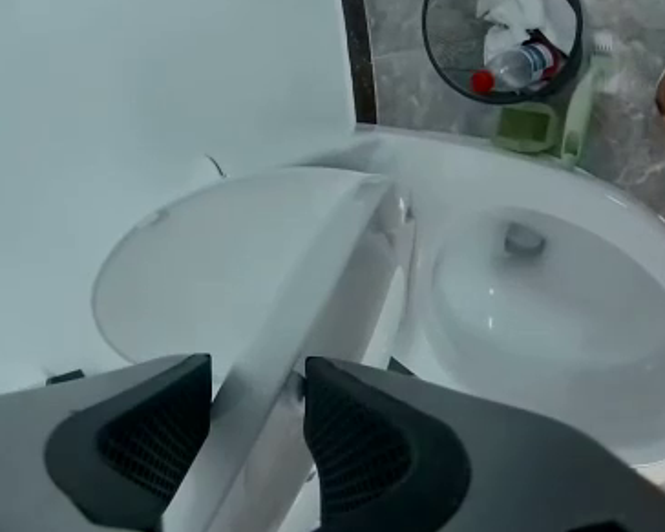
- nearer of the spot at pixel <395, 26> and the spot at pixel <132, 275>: the spot at pixel <132, 275>
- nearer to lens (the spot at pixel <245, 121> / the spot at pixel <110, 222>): the spot at pixel <110, 222>
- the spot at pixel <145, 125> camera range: 16 in
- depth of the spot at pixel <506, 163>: 11 in
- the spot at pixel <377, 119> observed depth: 31 in
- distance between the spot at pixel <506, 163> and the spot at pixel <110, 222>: 26 in
